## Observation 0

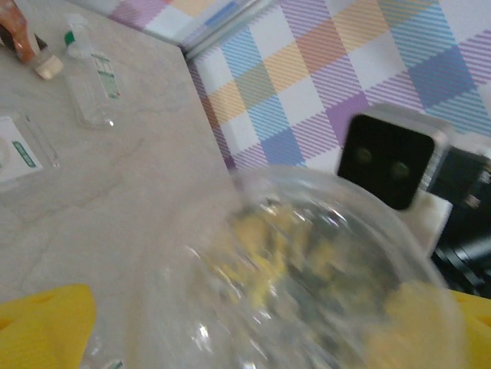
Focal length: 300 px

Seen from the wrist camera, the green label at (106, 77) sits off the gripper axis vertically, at 2.5 cm up.
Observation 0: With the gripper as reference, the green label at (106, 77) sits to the left.
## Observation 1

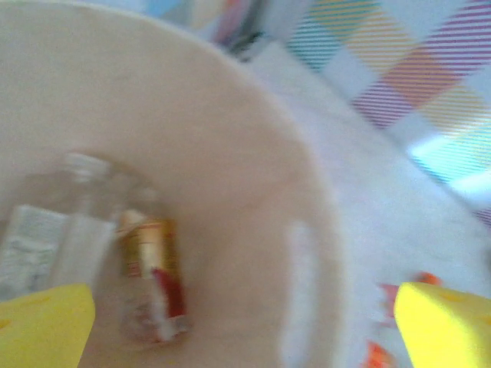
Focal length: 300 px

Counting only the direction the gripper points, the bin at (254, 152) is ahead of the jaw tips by 13.5 cm.
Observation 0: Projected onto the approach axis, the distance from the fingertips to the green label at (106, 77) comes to 37.4 cm.
